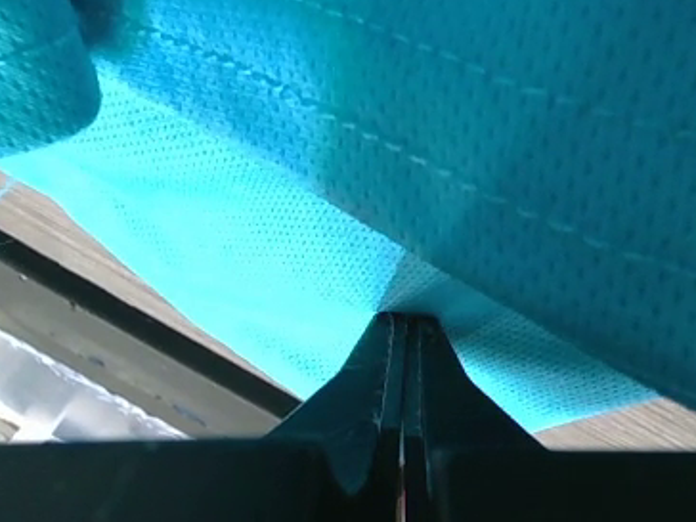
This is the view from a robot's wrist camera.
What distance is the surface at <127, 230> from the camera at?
Looks like 17.0 cm.
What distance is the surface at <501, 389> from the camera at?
Looks like 14.6 cm.
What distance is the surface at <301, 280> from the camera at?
Looks like 15.0 cm.
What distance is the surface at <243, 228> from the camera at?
Looks like 14.6 cm.
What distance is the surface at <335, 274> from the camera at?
Looks like 14.2 cm.
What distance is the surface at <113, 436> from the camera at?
Looks like 49.3 cm.
